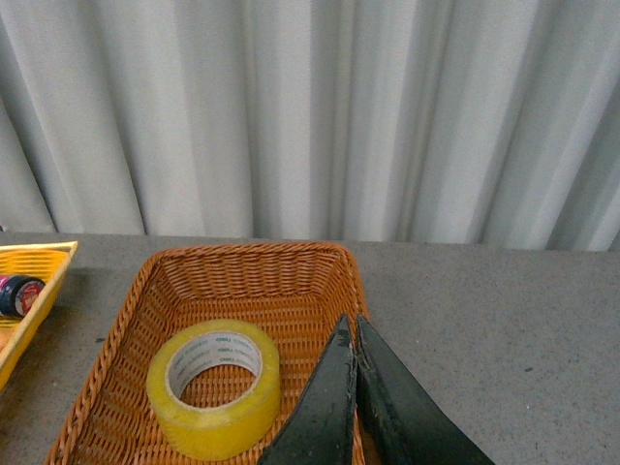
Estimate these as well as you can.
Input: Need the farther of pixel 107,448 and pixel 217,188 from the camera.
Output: pixel 217,188
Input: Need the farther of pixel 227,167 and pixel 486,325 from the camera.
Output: pixel 227,167
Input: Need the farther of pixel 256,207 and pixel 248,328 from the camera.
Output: pixel 256,207
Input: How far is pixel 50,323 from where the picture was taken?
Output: Around 460 millimetres.
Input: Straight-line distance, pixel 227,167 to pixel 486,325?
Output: Close to 400 millimetres.
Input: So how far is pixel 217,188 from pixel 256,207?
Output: Around 78 millimetres, point to point.
